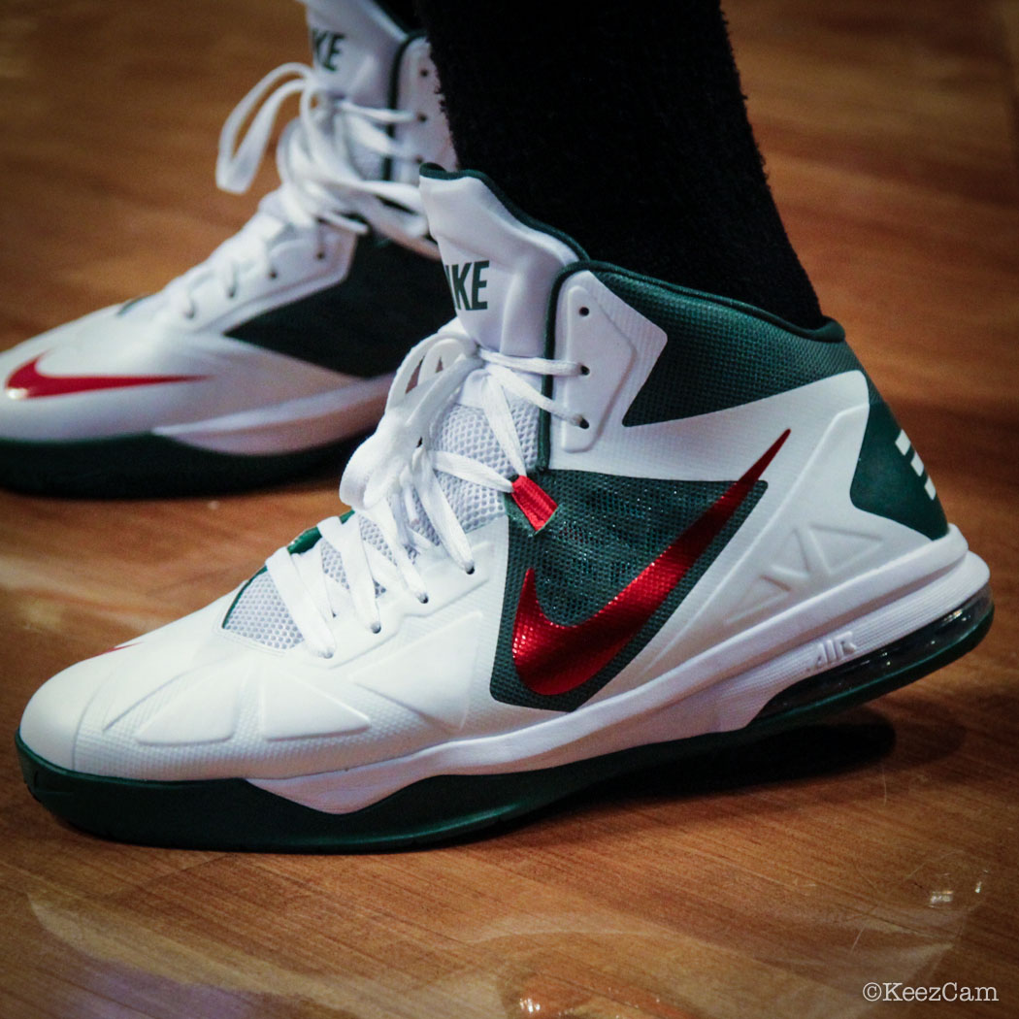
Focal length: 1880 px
Estimate the camera's range to the white basketball sneaker at [532, 575]. Use inches.
Around 24.3in.

How far does the camera sit from the perforated mesh panel at [462, 498] (inches)?
Around 24.5in.

Not the pixel distance, the real one: how far is the green outsole at [465, 795] from the white basketball sneaker at [532, 575] (inches)?
Around 3.1in.

Would you say the white shoelace at [410, 482] sits under 10in away from the camera? Reply YES or NO.
NO.

Tell me the distance from the viewpoint to the white midsole at [687, 685]. Use inches.
Around 24.7in.

